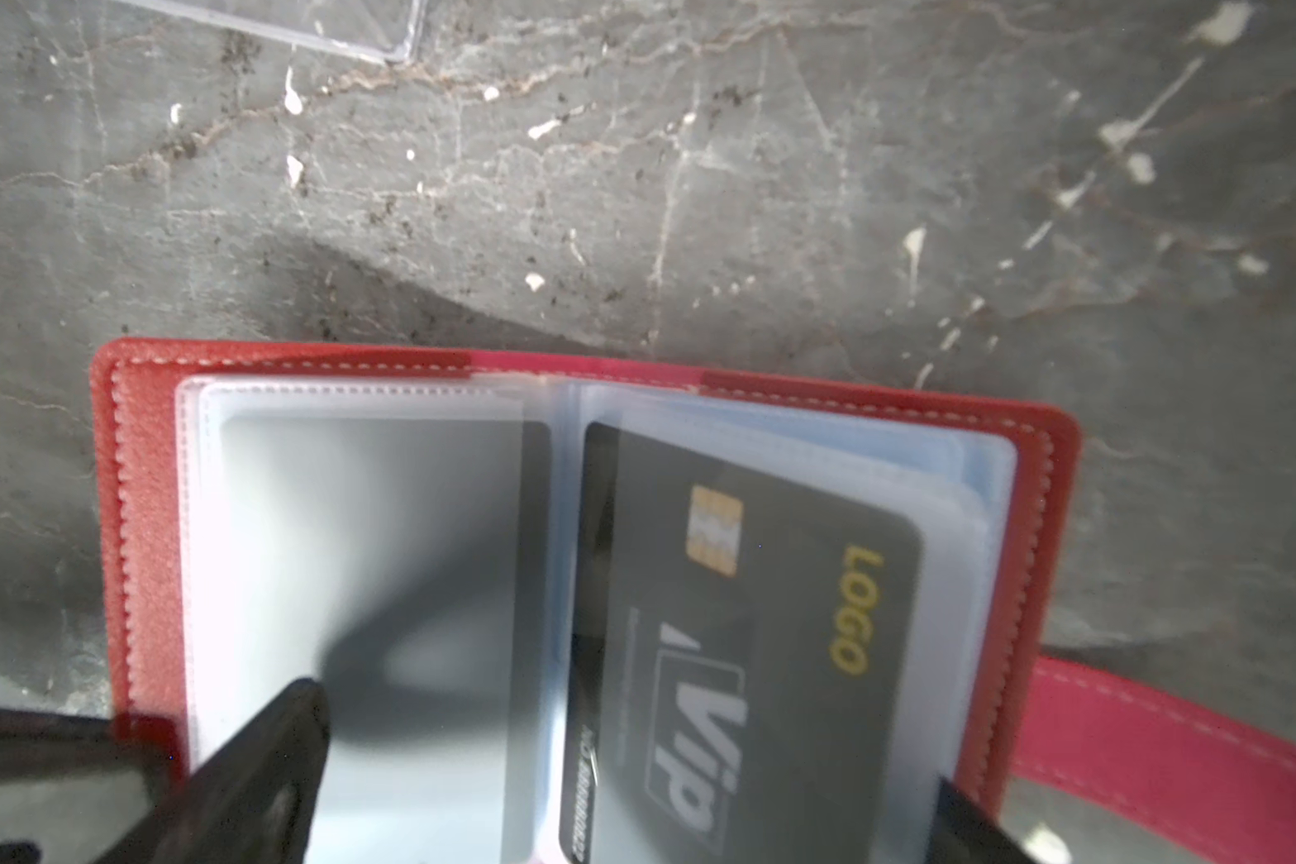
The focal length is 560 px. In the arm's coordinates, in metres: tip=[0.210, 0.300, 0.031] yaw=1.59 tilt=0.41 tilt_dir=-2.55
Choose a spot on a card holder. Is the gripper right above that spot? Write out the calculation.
Card holder: at (147, 511)
Where the gripper would land: (573, 682)
Error right in the picture ≈ -0.064 m
Error up in the picture ≈ 0.033 m
Picture right, in the arm's axes = (cos(yaw), sin(yaw)) = (cos(1.59), sin(1.59)) = (-0.019, 1.000)
Picture up, in the arm's axes = (-sin(yaw), cos(yaw)) = (-1.000, -0.019)
Move = error right × picture right + error up × picture up = -0.064 × (-0.019, 1.000) + 0.033 × (-1.000, -0.019) = (-0.032, -0.065) m
Goal = tip + move = (0.210, 0.300) + (-0.032, -0.065) = (0.178, 0.235) m
Distance to move = √((-0.032)² + (-0.065)²) = 0.072 m
Lined up (within 0.02 m)? 0.072 ≥ 0.02, so no
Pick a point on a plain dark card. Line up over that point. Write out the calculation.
Plain dark card: at (395, 565)
Where the gripper would land: (573, 682)
Error right in the picture ≈ -0.029 m
Error up in the picture ≈ 0.024 m
Picture right, in the arm's axes = (cos(yaw), sin(yaw)) = (cos(1.59), sin(1.59)) = (-0.019, 1.000)
Picture up, in the arm's axes = (-sin(yaw), cos(yaw)) = (-1.000, -0.019)
Move = error right × picture right + error up × picture up = -0.029 × (-0.019, 1.000) + 0.024 × (-1.000, -0.019) = (-0.023, -0.029) m
Goal = tip + move = (0.210, 0.300) + (-0.023, -0.029) = (0.187, 0.271) m
Distance to move = √((-0.023)² + (-0.029)²) = 0.037 m
Lined up to begin with (within 0.02 m)? 0.037 ≥ 0.02, so no
